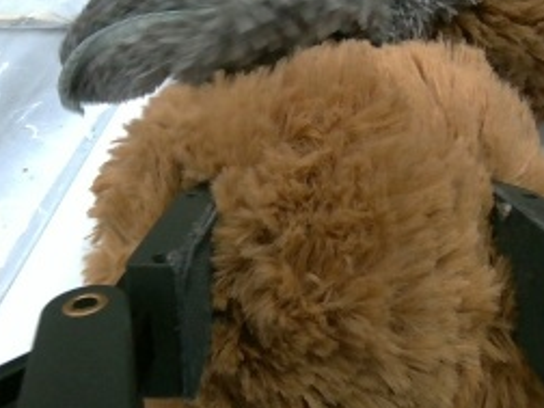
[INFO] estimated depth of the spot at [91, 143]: 10 in
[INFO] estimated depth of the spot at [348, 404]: 3 in
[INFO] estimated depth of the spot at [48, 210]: 10 in
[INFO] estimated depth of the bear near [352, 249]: 3 in
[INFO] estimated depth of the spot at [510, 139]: 4 in
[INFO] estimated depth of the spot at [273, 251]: 3 in
